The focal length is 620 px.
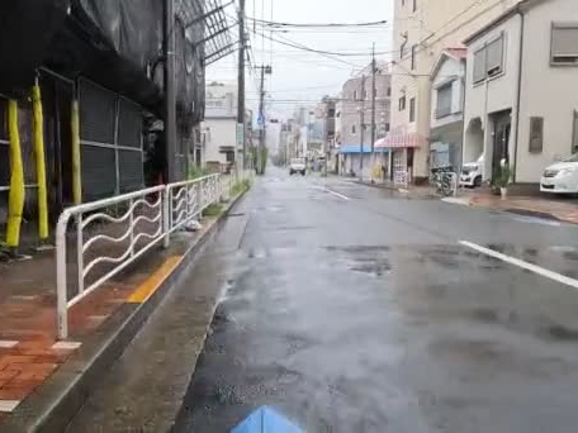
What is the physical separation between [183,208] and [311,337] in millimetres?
6148

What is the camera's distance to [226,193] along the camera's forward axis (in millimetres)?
20266

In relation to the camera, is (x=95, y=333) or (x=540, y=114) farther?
(x=540, y=114)

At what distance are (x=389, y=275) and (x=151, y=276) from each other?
9.04ft

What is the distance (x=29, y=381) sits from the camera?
3.32 m

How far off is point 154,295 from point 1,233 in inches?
115

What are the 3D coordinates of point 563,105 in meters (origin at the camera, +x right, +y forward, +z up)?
(9.64, 22.20, 3.90)

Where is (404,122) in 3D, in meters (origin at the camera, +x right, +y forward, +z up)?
(7.47, 40.34, 6.09)

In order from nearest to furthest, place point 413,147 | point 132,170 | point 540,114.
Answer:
point 132,170 < point 540,114 < point 413,147

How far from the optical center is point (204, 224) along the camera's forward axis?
1178 cm

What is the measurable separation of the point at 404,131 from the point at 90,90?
32.6 m

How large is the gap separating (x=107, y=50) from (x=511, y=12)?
18.7 metres

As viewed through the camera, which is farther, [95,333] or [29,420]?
[95,333]

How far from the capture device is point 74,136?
28.0ft

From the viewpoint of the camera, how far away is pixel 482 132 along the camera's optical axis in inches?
1103

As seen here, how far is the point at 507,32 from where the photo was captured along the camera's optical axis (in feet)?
76.1

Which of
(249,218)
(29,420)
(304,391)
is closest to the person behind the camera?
(29,420)

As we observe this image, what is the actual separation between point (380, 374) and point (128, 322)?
1.93m

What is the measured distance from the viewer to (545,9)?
2191 centimetres

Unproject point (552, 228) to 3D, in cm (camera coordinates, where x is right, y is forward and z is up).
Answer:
(530, 1271, -24)

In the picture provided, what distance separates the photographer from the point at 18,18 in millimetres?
4942

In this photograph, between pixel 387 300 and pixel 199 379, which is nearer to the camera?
pixel 199 379

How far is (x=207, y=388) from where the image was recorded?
12.3 ft
